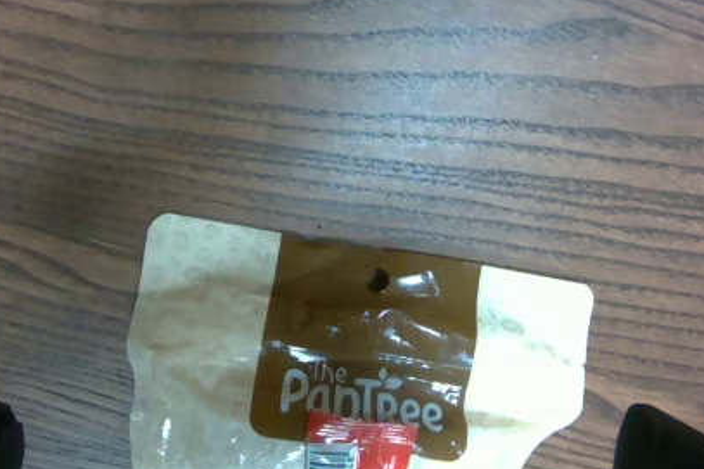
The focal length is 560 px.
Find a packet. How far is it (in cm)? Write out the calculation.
Location: (288, 327)
Opposite edges: (133, 376), (540, 440)
Size in the image = √((540 - 133)² + (440 - 376)²) = 412 px
Real size ≈ 13.9 cm
Distance = focal length × real size / size in the image = 560 × 13.9 / 412 = 18.9 cm
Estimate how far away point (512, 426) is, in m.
0.19
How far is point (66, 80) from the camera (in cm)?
17.6
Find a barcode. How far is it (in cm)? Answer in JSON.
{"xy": [331, 459], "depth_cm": 17.2}
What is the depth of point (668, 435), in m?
0.08
